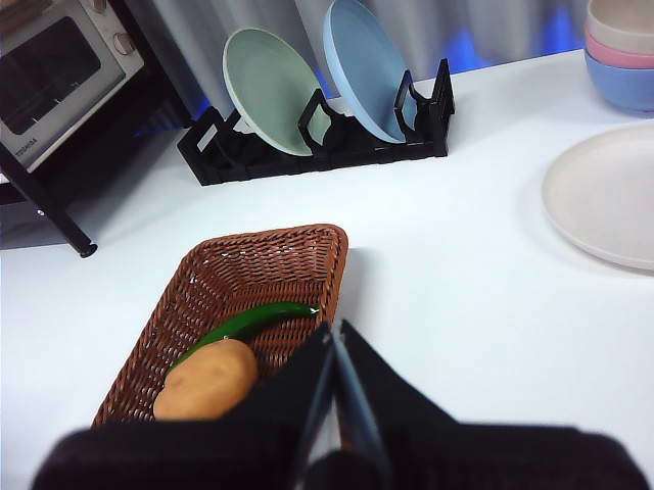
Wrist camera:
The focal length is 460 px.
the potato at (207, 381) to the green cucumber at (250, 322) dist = 84mm
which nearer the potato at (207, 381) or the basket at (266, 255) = The potato
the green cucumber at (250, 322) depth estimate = 439mm
